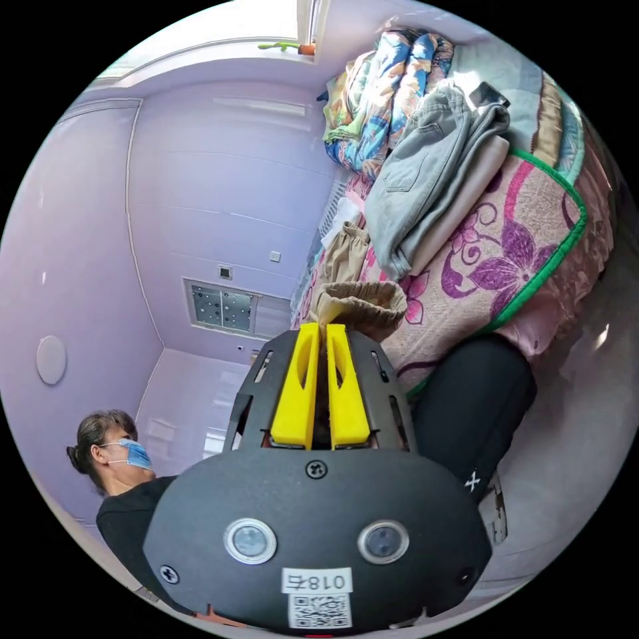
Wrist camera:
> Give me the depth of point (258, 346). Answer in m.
Around 3.00 metres.
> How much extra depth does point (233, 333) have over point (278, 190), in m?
My estimate is 1.34 metres.
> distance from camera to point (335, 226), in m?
The depth is 0.89 metres.
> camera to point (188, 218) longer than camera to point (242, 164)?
Yes.
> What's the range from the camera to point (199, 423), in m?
It's 2.38 metres away.
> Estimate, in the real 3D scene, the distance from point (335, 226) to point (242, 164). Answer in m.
They're about 1.24 metres apart.
